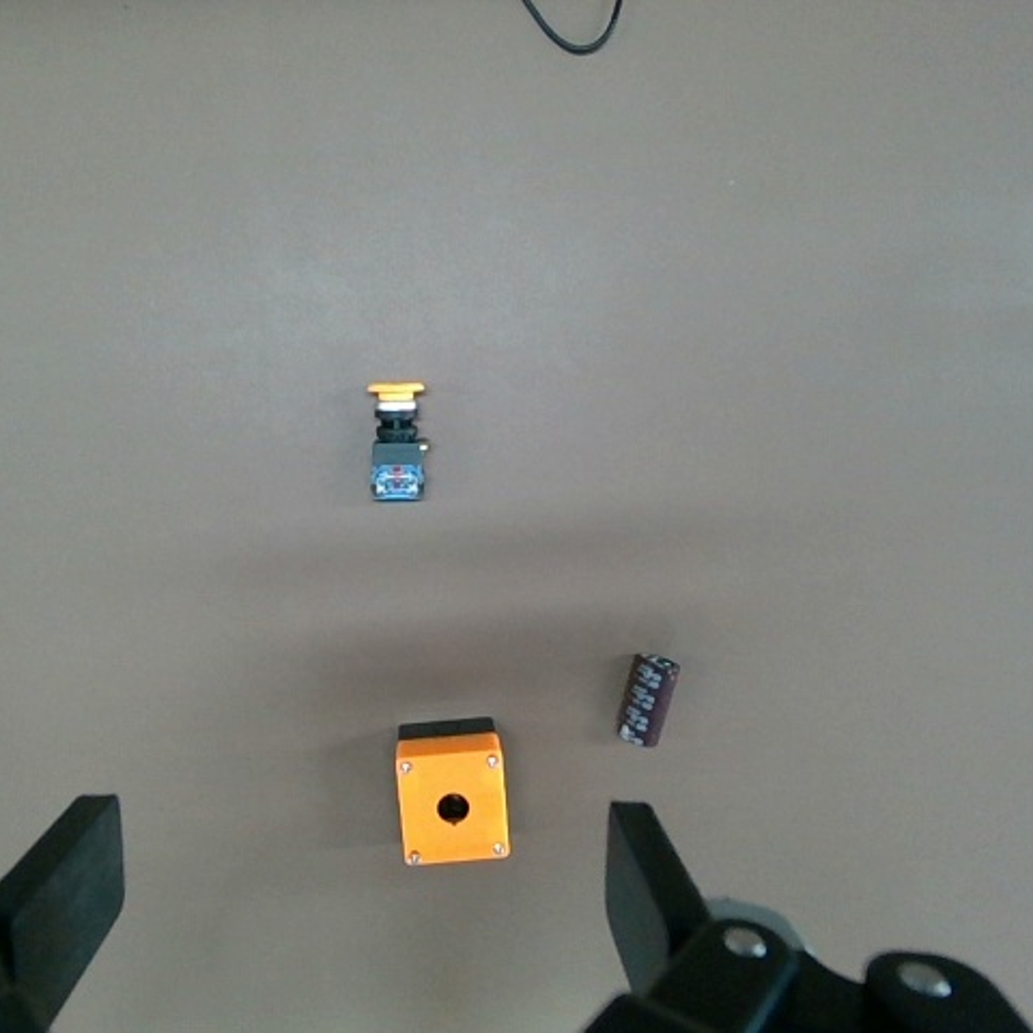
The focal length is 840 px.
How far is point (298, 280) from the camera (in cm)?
57.5
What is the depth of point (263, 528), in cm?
59.9
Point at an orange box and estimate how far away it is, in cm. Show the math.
Location: (453, 795)
Opposite edges: (447, 721), (456, 860)
Apparent size = √((456 − 447)² + (860 − 721)²) = 139 px
Actual size ≈ 9.6 cm
Depth = focal length × actual size ÷ apparent size = 840 × 9.6 ÷ 139 = 58.0 cm
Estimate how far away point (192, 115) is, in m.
0.559
